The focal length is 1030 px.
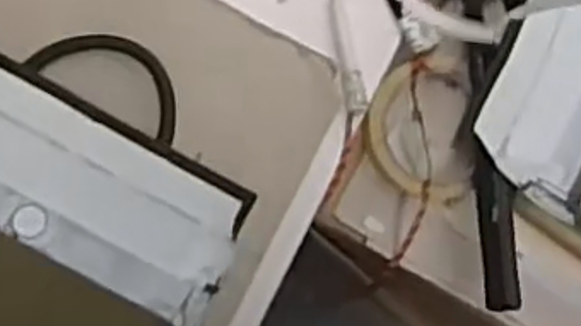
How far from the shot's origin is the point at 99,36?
66.5 cm

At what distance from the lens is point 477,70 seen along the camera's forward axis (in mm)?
708

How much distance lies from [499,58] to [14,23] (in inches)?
12.60

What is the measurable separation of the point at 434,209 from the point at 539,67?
0.119 metres

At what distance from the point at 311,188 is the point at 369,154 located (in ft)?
0.164

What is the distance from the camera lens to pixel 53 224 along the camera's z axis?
25.52 inches

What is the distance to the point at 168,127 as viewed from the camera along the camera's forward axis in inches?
26.15

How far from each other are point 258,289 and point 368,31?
0.611ft

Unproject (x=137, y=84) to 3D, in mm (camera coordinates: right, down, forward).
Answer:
(-99, -51, 664)

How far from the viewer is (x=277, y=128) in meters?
0.685

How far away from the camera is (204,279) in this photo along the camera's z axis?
0.657 meters

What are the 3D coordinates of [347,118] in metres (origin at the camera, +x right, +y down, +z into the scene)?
(0.038, -0.030, 0.691)

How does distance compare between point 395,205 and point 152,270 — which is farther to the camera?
point 395,205

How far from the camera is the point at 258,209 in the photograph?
67.5cm

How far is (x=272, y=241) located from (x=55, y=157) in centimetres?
15.0

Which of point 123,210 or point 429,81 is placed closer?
point 123,210

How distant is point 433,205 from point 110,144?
0.745 ft

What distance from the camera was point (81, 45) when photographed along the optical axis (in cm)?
66.3

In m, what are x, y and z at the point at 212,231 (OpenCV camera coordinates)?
(-0.050, 0.043, 0.660)

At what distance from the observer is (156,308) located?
0.648 m
